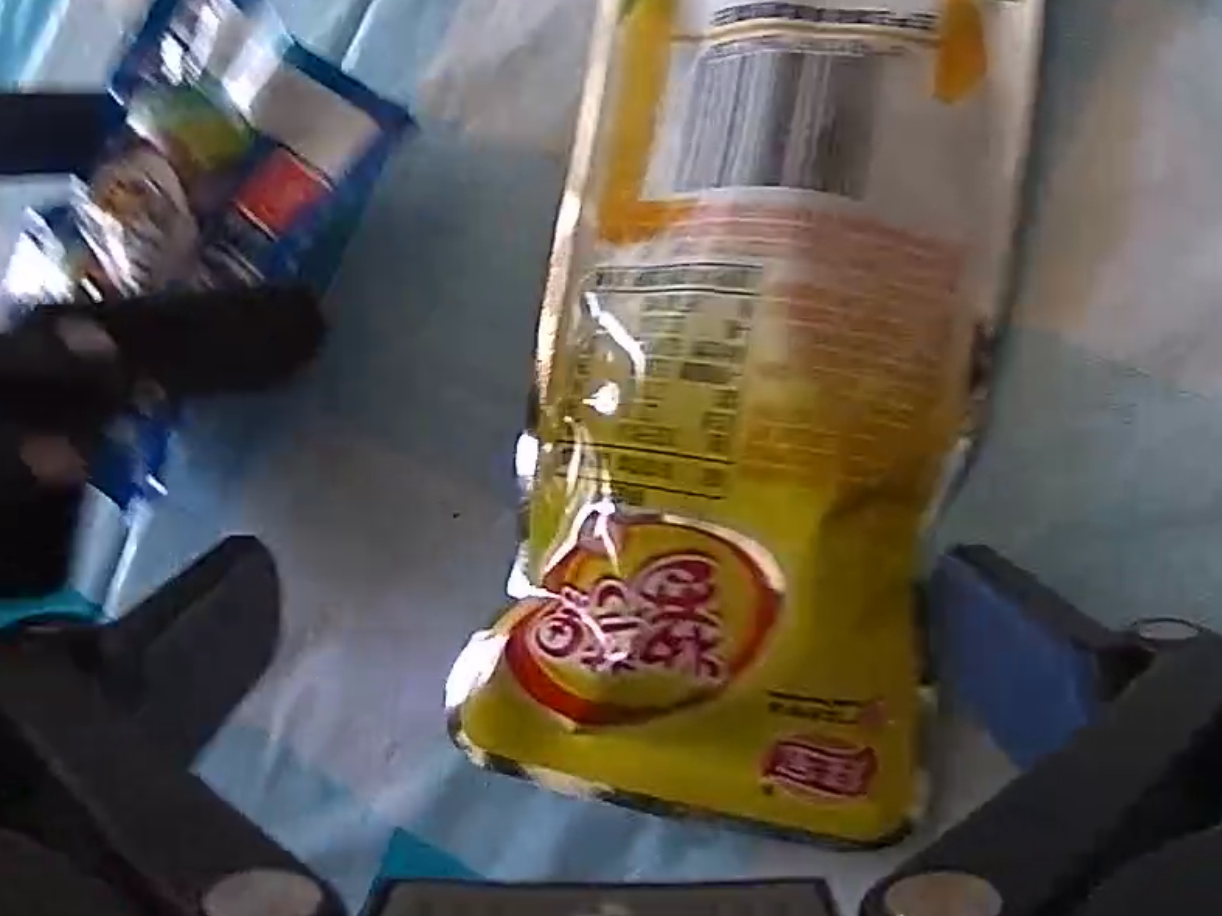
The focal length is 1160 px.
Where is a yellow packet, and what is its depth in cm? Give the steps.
Position in the image: (792, 196)
Edges: (551, 274), (990, 348)
Size in the image = sqrt((990 - 551)^2 + (348 - 274)^2) = 445 px
Real size ≈ 6.6 cm
Depth = focal length * real size / size in the image = 1160 * 6.6 / 445 = 17.2 cm
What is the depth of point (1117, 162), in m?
0.160
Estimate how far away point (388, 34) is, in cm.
21.5
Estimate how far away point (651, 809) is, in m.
0.153
